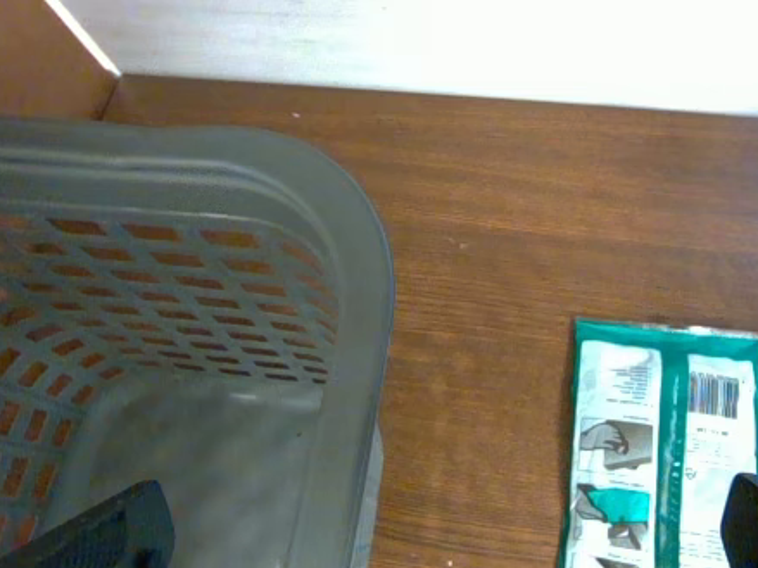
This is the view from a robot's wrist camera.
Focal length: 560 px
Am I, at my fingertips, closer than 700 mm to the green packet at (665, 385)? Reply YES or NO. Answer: YES
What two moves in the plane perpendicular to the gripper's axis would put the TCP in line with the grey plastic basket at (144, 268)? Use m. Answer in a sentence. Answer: Aligning the claw with the grey plastic basket at (144, 268) in the end effector's frame takes 0.146 m to the left and 0.026 m down.
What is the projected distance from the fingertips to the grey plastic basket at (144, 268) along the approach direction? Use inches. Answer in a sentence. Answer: Depth-wise, along the approach, the grey plastic basket at (144, 268) lies in front of the fingers by 7.0 in.
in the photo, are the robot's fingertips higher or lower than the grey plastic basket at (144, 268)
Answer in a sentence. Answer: The robot's fingertips are lower in the photo.
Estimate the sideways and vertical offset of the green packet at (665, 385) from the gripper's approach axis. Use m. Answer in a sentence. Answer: The sideways and vertical offset from the gripper's axis to the green packet at (665, 385) is 0.162 m to the right and 0.164 m down.
